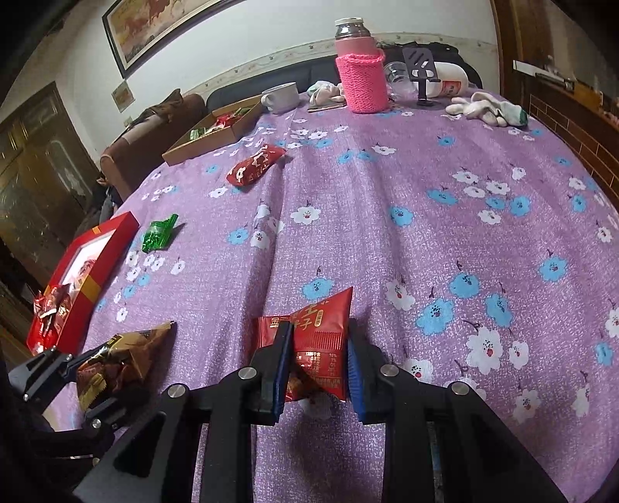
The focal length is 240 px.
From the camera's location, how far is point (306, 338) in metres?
0.108

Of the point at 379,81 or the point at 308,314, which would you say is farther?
the point at 379,81

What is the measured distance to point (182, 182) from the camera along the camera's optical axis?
0.351 metres

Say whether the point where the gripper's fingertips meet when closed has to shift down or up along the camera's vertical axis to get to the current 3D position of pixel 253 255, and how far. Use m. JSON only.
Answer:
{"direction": "up", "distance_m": 0.044}

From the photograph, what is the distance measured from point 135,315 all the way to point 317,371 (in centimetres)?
19.4

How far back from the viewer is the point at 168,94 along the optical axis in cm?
140.5

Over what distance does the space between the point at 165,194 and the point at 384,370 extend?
42.5cm

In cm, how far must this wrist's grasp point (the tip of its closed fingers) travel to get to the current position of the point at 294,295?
3.3

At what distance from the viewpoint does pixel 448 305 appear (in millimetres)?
118

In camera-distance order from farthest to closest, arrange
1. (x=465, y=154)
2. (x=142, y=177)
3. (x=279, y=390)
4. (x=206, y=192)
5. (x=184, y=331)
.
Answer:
1. (x=142, y=177)
2. (x=206, y=192)
3. (x=465, y=154)
4. (x=184, y=331)
5. (x=279, y=390)

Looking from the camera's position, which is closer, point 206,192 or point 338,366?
point 338,366

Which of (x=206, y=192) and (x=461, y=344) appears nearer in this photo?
(x=461, y=344)

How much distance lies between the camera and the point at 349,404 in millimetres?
100

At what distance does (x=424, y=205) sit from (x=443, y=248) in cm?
5.0

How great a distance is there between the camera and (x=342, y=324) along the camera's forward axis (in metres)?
0.105

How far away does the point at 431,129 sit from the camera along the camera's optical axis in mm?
265

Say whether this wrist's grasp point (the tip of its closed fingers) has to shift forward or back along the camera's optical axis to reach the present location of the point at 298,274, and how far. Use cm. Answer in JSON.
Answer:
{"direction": "forward", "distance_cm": 3.4}

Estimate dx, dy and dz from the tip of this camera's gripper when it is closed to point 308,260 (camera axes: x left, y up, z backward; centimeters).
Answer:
(0.6, 4.1, -4.0)

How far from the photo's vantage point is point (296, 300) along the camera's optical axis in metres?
0.150

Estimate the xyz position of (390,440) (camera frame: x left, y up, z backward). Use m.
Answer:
(-0.020, -0.047, -0.049)

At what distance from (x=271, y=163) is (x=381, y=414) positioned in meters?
0.276

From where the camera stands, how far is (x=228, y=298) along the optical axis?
16.5cm

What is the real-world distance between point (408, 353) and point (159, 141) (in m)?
1.732

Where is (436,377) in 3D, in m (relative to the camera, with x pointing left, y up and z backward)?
(-0.059, -0.054, -0.096)

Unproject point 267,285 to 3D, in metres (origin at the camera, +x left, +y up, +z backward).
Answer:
(0.034, -0.013, -0.163)

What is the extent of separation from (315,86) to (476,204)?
48.9cm

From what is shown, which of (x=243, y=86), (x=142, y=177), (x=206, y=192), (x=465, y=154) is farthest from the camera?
(x=243, y=86)
